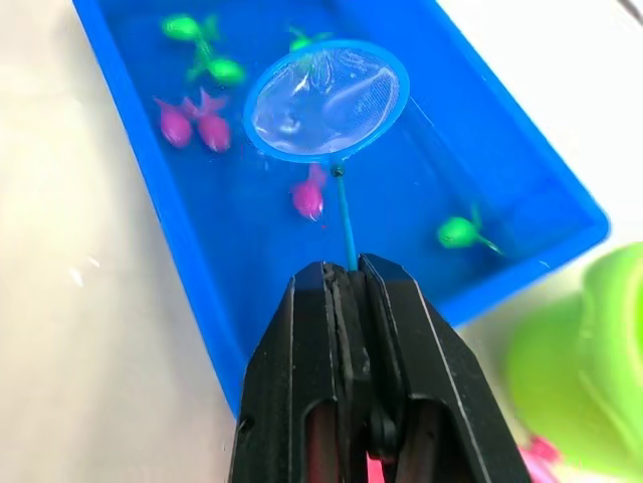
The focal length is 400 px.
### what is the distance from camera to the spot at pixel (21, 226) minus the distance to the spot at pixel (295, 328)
The distance from the camera to the spot at pixel (21, 226) exceeds that to the spot at pixel (295, 328) by 0.141 m.

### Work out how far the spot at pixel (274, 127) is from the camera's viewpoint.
The photo places the spot at pixel (274, 127) at a depth of 0.184 m.

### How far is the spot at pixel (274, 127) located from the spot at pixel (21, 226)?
The 3D distance between the spot at pixel (274, 127) and the spot at pixel (21, 226) comes to 0.147 m.

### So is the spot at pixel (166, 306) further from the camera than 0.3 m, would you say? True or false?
false

